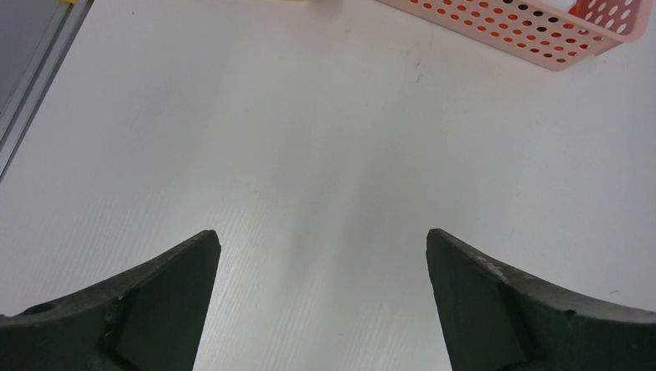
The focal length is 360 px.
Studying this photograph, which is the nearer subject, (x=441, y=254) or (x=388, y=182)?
(x=441, y=254)

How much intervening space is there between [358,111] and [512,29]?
16.7 centimetres

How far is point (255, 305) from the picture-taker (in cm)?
33.3

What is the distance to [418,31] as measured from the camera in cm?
38.4

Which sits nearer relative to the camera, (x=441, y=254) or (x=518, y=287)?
(x=518, y=287)

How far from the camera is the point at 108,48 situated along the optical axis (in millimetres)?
354

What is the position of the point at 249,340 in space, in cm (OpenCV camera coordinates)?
(-7.3, 14.2, 32.8)

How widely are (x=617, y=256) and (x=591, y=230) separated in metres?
0.037

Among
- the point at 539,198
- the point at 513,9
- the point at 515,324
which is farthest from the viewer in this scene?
the point at 539,198

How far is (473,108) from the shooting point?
1.238 feet

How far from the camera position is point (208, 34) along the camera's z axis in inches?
14.35

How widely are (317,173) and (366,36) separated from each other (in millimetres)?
154

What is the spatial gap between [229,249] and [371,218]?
5.42 inches

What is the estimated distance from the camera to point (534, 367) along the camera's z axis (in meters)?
0.073

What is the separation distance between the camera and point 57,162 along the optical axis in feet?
1.100

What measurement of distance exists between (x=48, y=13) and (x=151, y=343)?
444 millimetres

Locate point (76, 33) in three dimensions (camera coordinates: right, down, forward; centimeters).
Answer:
(-25.8, -15.6, 37.0)

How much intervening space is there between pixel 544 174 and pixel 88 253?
0.452 meters

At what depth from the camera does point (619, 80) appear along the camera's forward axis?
1.304ft

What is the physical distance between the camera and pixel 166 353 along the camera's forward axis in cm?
9.7

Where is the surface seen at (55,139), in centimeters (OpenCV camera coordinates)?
(-25.7, -4.4, 33.8)

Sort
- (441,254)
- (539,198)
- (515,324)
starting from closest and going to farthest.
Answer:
1. (515,324)
2. (441,254)
3. (539,198)

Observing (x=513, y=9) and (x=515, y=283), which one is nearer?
(x=515, y=283)
